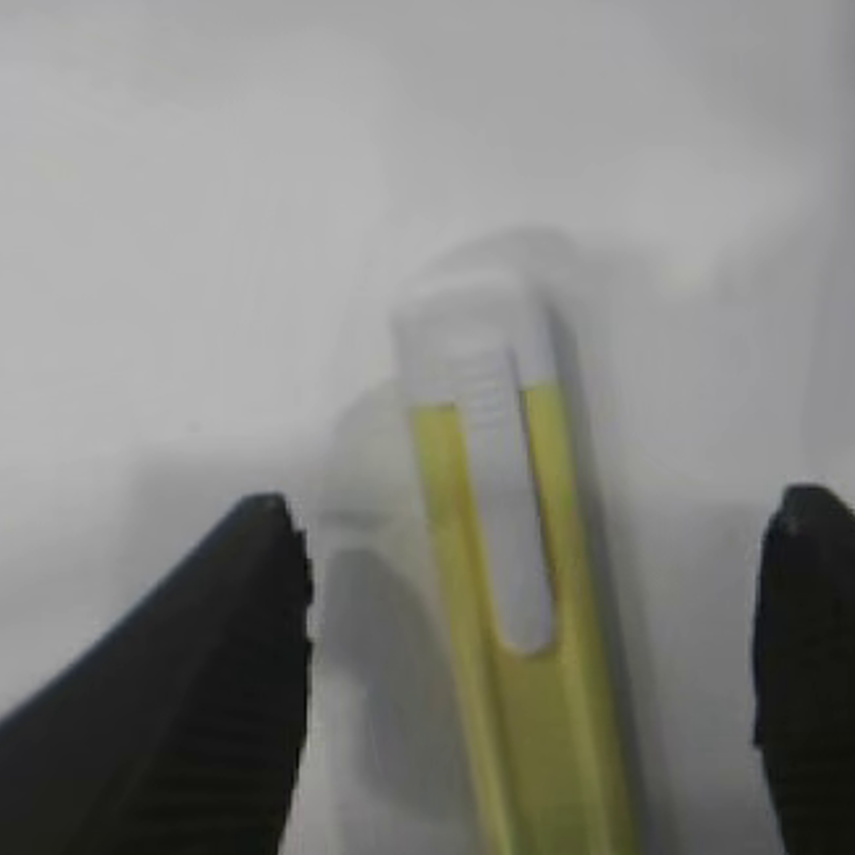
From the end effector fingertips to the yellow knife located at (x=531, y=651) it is 0.6 in.
